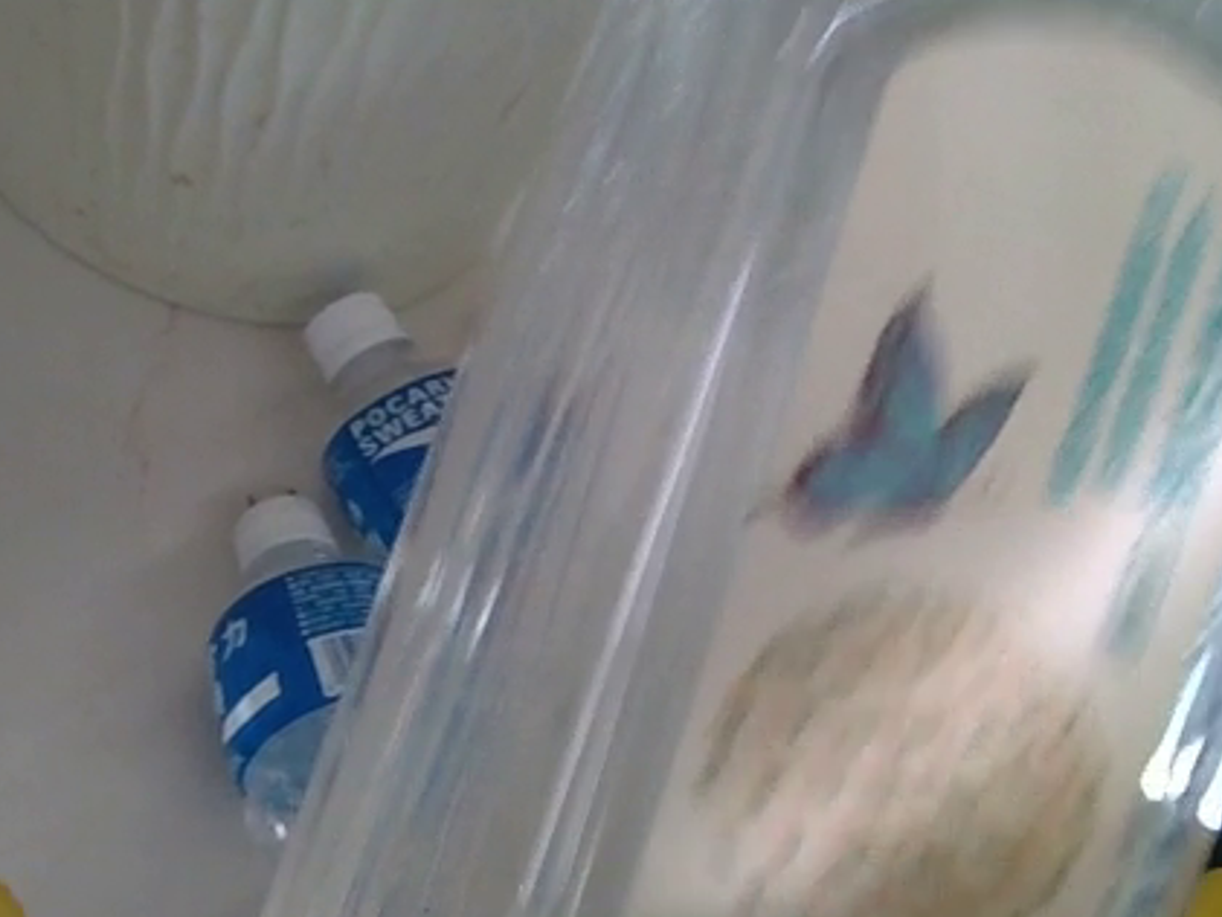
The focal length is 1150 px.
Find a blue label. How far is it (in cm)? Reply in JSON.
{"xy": [285, 642], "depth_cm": 30.5}
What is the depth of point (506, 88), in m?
0.32
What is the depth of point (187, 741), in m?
0.34
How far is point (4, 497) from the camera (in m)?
0.35
